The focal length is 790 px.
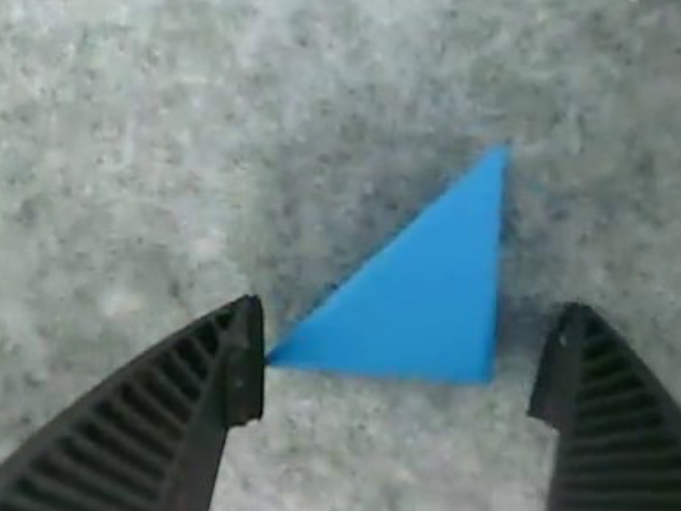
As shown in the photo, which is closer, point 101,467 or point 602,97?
point 101,467

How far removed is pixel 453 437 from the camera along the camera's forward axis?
0.418ft

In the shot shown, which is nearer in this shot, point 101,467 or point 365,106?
point 101,467

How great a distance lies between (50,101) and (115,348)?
0.043 meters

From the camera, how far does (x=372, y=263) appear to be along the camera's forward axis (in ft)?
0.383

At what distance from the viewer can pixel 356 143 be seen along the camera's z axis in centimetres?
12.3

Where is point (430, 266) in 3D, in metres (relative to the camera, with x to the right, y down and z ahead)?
(0.013, 0.002, 0.115)

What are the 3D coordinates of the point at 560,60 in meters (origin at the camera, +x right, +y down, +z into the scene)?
(0.033, -0.029, 0.117)

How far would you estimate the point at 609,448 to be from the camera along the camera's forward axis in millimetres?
95

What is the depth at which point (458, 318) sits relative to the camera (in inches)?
4.56

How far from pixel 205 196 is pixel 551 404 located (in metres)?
0.061

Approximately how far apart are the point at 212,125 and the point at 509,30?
1.92 inches

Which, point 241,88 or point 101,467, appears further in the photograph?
point 241,88

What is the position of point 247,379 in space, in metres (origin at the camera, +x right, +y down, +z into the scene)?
(-0.013, 0.018, 0.114)

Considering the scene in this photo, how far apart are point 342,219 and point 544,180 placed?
31 mm

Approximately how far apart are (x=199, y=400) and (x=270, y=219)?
0.036 metres

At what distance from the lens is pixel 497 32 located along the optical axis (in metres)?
0.118

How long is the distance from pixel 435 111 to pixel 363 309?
0.032 meters

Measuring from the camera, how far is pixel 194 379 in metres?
0.105

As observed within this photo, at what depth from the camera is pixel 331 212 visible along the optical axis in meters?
0.126

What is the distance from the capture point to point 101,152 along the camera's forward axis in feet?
0.428
